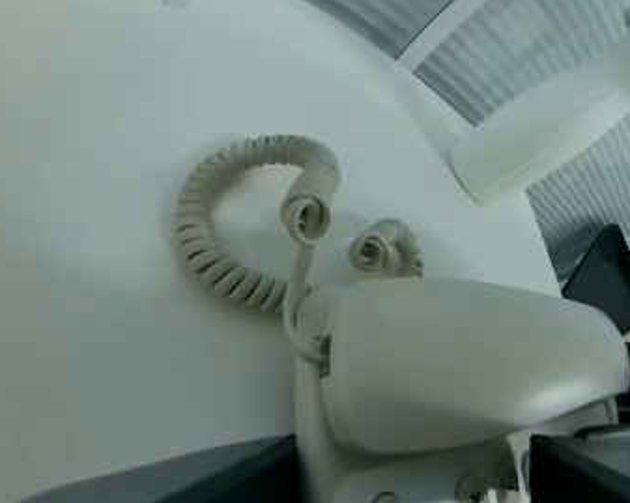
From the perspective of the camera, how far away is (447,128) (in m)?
0.321

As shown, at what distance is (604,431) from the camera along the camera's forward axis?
0.223ft

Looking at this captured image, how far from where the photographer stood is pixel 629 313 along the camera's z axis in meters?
0.527

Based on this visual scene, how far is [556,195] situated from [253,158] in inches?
28.06

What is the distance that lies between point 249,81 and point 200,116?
0.167 ft

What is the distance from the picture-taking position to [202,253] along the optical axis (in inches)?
4.38

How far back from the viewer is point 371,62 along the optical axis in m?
0.294

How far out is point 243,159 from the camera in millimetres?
138

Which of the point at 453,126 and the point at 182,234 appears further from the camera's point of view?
the point at 453,126

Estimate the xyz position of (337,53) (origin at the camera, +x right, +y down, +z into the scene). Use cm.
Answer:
(0.9, -19.3, 26.3)

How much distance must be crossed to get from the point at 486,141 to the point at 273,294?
25.2 centimetres

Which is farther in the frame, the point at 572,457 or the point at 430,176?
the point at 430,176

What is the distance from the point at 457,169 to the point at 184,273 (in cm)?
26.0

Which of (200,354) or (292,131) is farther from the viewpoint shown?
(292,131)

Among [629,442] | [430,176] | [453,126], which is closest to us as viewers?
[629,442]

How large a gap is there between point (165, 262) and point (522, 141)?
0.279 m

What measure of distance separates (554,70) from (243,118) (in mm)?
476

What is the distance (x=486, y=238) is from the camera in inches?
9.55

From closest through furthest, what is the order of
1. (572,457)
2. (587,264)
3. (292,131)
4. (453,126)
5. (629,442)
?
(572,457) → (629,442) → (292,131) → (453,126) → (587,264)

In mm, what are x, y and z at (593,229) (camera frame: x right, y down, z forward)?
(798, -113, 574)

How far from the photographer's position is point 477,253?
0.222 metres

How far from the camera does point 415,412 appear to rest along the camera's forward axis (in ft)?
0.157

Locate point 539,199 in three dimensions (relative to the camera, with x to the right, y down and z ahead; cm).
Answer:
(52.2, -15.6, 54.4)
